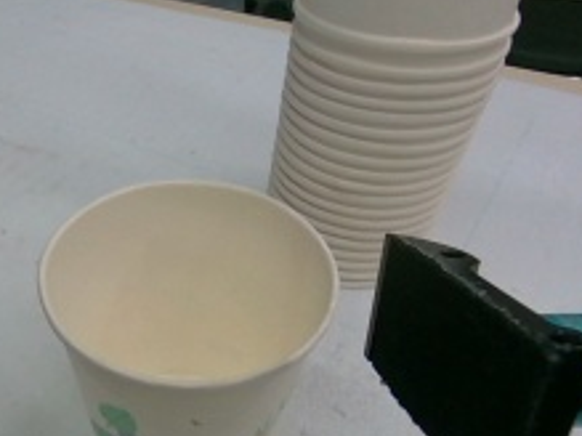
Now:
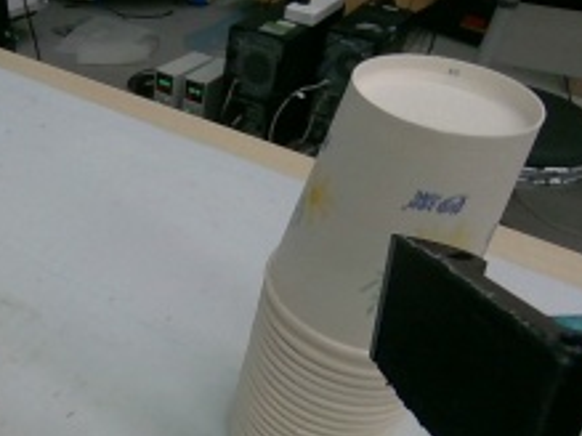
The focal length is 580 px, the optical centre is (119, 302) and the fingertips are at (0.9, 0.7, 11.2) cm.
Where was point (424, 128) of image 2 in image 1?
out of view
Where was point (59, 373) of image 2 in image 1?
[80, 199]
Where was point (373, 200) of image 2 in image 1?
out of view
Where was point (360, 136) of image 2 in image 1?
out of view
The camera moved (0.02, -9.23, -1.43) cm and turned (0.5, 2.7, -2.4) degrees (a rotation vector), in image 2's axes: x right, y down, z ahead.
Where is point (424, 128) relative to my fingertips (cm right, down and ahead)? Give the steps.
Match in image 1: out of view, so can't triangulate
Estimated depth ≈ 15.3 cm
Right of the camera = (x − centre x) × depth ÷ focal length = (424 − 119) × 15.3 ÷ 580 = 8.0 cm
Down from the camera = (y − centre y) × depth ÷ focal length = (128 − 302) × 15.3 ÷ 580 = -4.6 cm
Offset = (right, down, depth) − fingertips = (8.0, -4.6, 15.3) − (0.9, 0.7, 11.2) = (7.1, -5.3, 4.1) cm
Between the fingers? no
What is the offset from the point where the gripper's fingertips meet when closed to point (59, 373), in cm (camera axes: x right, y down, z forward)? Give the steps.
Match in image 1: (80, 199)
Lens distortion: small
With the camera's turn undone = (80, 199) rotated by (-0.5, -2.7, 2.4) degrees = (57, 202)
Shift in y = 202 − 373 = -171 px
Pixels from centre = 202 − 302 = -100 px
Depth = (focal length × move down − pixels from centre × move ahead) ÷ shift = (580 × (-9.23) − (-100) × (-1.43)) ÷ (-171) = (-5353.4 − 143) ÷ (-171) = -5496.4 ÷ (-171) = 32.1 cm
Right of the camera = (x − centre x) × depth ÷ focal length = (59 − 119) × 32.1 ÷ 580 = -3.3 cm
Down from the camera = (y − centre y) × depth ÷ focal length = (373 − 302) × 32.1 ÷ 580 = 3.9 cm
Offset = (right, down, depth) − fingertips = (-3.3, 3.9, 32.1) − (0.9, 0.7, 11.2) = (-4.2, 3.2, 20.9) cm
Between the fingers? no
